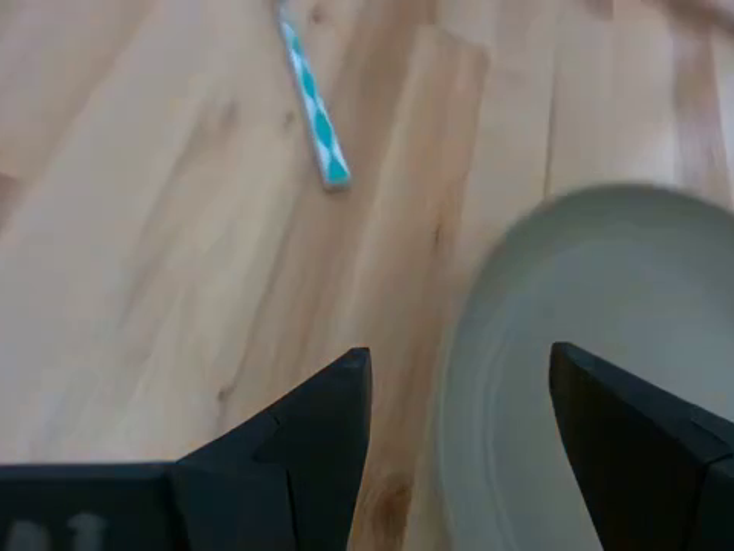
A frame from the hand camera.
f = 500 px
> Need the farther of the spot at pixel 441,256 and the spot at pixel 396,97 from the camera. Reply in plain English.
The spot at pixel 396,97 is farther.
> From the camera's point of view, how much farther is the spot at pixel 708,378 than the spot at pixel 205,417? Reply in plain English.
It's 49 millimeters farther away.
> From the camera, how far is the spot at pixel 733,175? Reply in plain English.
I'd estimate 307 millimeters.
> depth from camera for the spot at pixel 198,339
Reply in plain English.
It's roughly 195 millimeters from the lens.
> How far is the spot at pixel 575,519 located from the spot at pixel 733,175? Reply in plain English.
Best guess: 256 millimeters.
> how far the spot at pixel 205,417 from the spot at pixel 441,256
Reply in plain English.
The distance is about 121 millimeters.
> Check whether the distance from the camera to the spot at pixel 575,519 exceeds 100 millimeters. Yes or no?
Yes.
